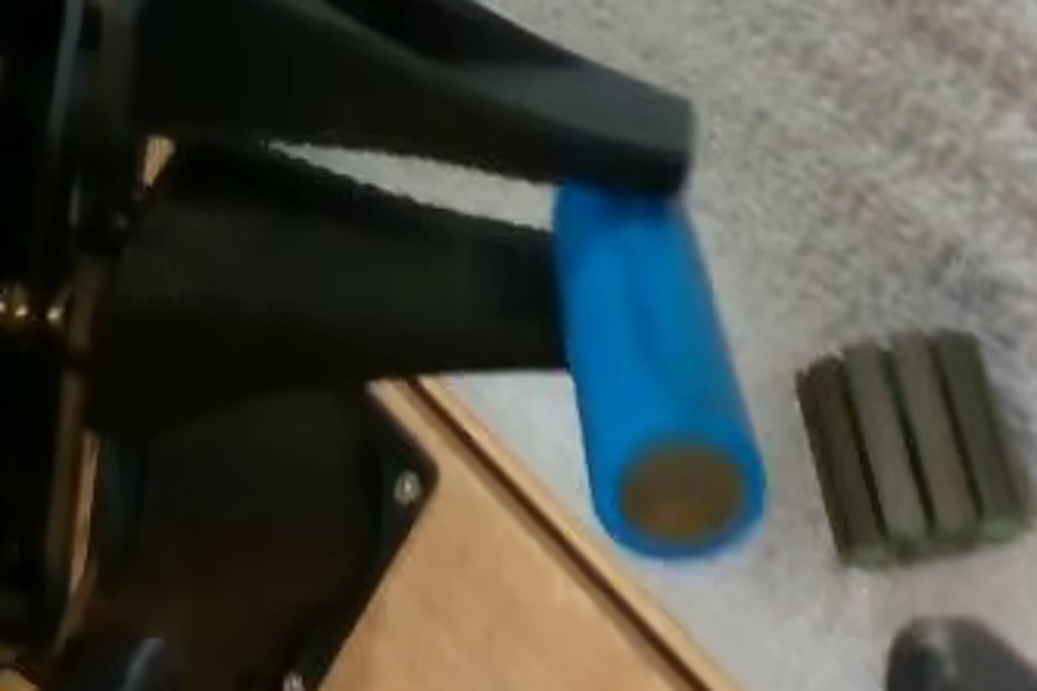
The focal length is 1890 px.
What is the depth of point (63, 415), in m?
0.239
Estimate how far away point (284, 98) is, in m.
0.226
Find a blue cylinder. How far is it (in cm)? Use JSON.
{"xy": [674, 455], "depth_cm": 19.5}
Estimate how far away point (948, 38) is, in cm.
43.4
